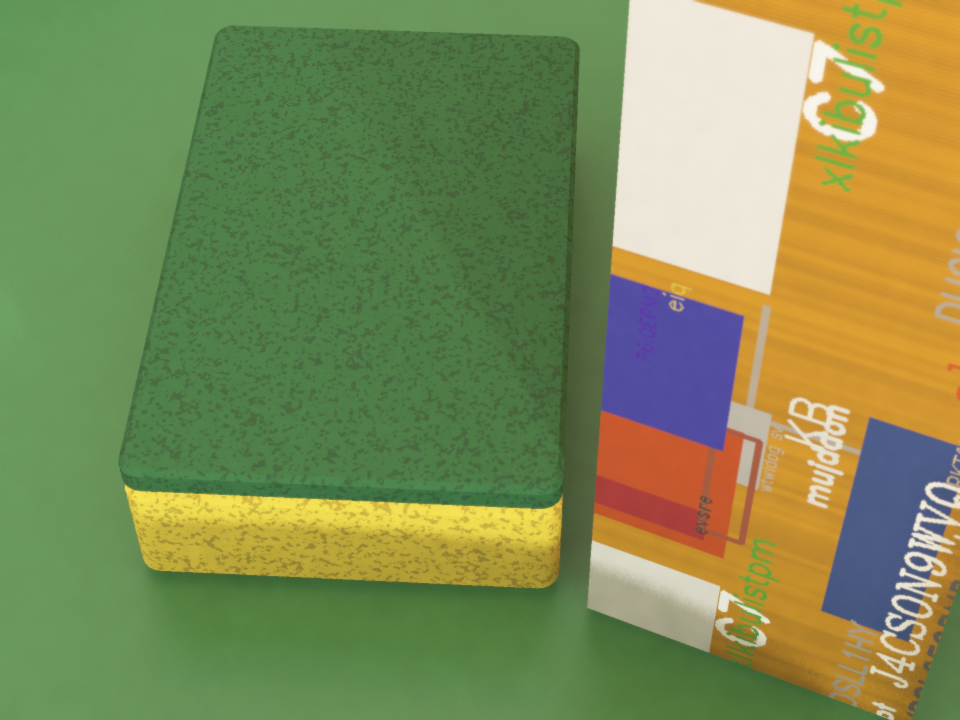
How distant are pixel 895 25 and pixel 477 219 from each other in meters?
0.14

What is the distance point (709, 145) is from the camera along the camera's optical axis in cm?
23.1

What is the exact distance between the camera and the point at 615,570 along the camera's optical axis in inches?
12.20

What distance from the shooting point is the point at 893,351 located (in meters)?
0.24

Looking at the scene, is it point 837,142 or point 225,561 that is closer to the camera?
point 837,142

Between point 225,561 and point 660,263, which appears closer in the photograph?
point 660,263

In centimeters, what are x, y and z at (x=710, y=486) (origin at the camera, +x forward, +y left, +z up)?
(28.2, -3.5, -1.9)

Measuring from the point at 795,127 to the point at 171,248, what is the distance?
0.15 meters

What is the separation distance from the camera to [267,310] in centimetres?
32.7

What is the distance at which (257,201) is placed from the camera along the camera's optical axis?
0.34 meters

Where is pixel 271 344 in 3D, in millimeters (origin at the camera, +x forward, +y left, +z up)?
(322, 36, 3)

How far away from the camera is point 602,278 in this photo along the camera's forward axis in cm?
37.2

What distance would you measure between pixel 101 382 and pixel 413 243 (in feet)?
0.22

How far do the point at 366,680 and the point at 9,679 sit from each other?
6.0 centimetres

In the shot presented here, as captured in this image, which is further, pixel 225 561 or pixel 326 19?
pixel 326 19

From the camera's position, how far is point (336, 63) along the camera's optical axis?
1.207 ft

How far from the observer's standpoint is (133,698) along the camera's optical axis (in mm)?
312
